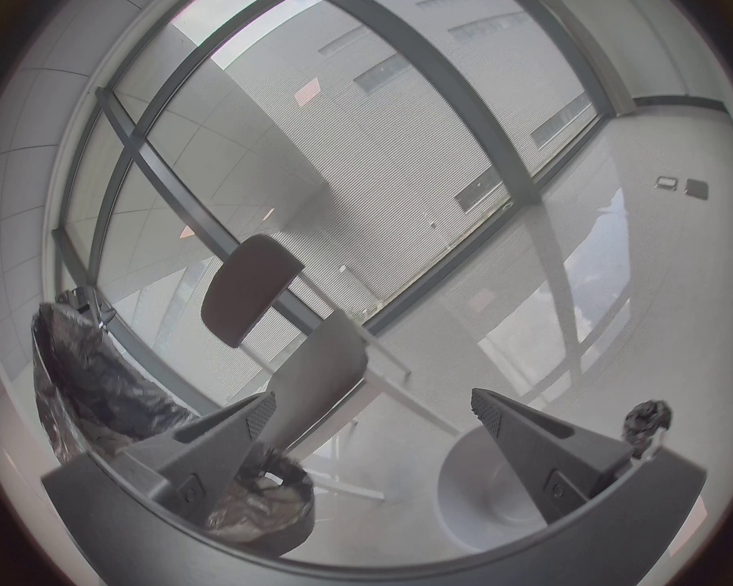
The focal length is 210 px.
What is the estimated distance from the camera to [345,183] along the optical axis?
3.281 feet

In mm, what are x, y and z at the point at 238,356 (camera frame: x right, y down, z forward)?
(-908, 452, 1294)

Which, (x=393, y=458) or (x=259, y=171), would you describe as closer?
(x=393, y=458)

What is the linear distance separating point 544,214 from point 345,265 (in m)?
1.121

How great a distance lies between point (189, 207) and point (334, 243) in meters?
0.850

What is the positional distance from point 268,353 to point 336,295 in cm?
62.1

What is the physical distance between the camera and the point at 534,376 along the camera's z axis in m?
0.454

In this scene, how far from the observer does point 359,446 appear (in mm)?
710

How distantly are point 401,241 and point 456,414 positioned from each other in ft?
2.878

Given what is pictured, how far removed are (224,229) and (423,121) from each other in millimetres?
1258

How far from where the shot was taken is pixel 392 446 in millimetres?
619

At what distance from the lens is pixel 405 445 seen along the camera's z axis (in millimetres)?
592

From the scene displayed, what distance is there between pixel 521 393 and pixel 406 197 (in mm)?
1011

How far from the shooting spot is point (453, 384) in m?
0.645

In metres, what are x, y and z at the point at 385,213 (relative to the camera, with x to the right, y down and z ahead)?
(0.101, -0.425, 1.065)

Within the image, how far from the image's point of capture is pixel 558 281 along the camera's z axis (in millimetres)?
567

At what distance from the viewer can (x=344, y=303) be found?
123.9 centimetres

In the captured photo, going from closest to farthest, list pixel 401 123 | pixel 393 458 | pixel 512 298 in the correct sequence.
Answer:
pixel 393 458
pixel 512 298
pixel 401 123

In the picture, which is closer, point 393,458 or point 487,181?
point 393,458

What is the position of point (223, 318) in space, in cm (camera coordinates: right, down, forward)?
(-47.3, 8.3, 60.0)

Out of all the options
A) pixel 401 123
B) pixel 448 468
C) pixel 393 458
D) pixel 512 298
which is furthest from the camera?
pixel 401 123

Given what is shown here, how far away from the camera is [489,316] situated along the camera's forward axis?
729mm

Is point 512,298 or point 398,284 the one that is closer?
point 512,298
